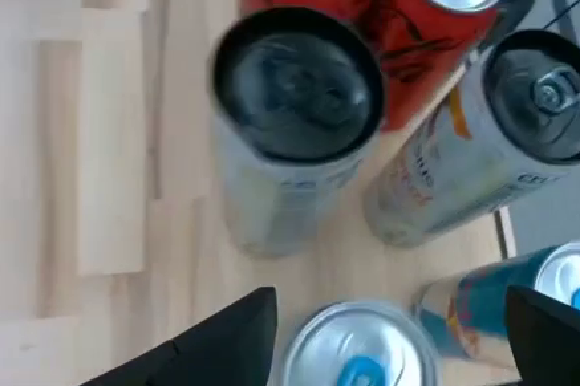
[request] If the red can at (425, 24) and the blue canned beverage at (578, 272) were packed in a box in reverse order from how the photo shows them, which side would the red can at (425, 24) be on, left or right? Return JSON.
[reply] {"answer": "right"}
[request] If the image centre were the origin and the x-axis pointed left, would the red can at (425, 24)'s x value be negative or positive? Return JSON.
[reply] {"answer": "negative"}
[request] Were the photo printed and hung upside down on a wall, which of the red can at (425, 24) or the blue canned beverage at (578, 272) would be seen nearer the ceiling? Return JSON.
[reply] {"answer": "the blue canned beverage"}
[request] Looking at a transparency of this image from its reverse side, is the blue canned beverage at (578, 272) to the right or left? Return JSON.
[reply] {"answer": "left"}
